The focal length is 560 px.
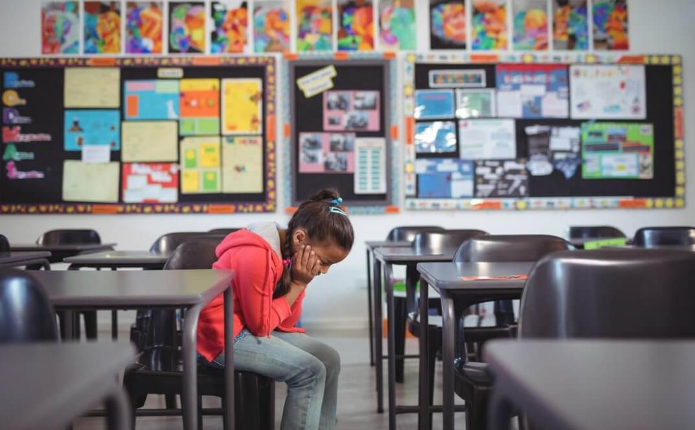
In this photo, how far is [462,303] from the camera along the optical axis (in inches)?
60.9

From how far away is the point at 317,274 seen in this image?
1636 mm

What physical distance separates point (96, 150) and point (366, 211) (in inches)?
80.3

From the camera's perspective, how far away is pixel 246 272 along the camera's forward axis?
1464mm

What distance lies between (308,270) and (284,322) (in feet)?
0.72

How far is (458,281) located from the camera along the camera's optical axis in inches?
50.3

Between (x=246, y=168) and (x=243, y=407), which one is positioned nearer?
(x=243, y=407)

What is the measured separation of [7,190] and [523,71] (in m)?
3.92

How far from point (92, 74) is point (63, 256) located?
1740 millimetres

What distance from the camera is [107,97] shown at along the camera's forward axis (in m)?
4.13

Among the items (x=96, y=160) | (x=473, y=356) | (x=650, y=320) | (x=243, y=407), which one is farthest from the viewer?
(x=96, y=160)

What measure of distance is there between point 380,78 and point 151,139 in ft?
5.74

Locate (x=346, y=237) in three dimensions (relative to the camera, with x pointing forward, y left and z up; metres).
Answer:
(1.60, 0.00, -0.07)

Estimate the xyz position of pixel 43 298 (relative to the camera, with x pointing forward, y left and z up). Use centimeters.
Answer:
(76, 41, -11)

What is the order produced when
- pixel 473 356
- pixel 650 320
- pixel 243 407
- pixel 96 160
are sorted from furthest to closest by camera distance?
pixel 96 160 > pixel 473 356 > pixel 243 407 > pixel 650 320

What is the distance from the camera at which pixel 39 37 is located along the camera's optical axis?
4.13m

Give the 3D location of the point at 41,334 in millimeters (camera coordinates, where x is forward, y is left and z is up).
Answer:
(743, 406, -159)

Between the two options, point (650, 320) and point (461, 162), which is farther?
point (461, 162)

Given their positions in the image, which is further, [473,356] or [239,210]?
[239,210]

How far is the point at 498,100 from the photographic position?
418 cm

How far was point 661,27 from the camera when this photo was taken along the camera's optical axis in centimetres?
425

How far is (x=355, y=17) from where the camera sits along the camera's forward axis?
4148 mm

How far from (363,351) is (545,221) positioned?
5.76 ft
